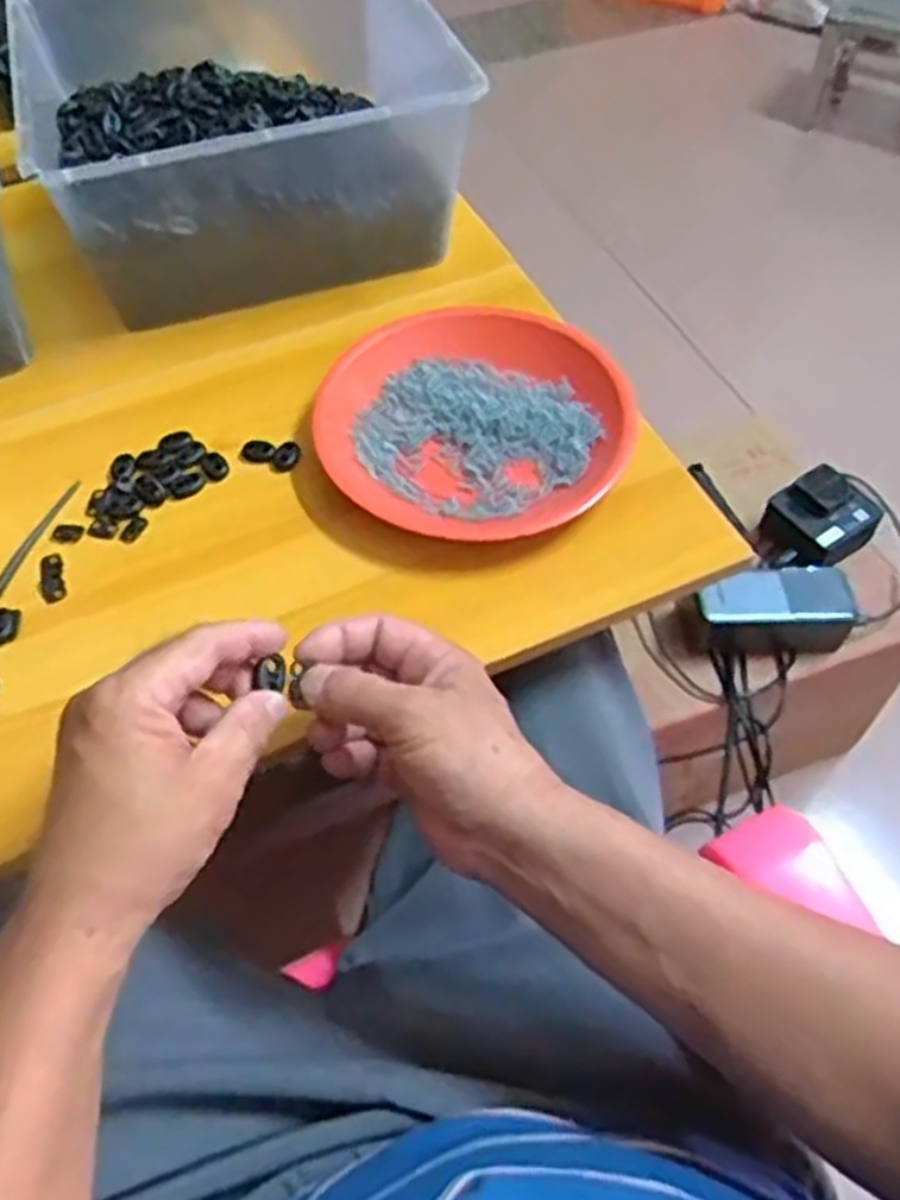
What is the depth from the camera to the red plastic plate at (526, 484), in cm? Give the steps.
Opposite edges: (310, 424), (639, 424)
Physical span across the view ≈ 20.4 cm
Apparent span = 639 - 310 = 329 px
Focal length ≈ 960 px
Depth = focal length × physical span / apparent span = 960 × 20.4 / 329 = 59.5 cm
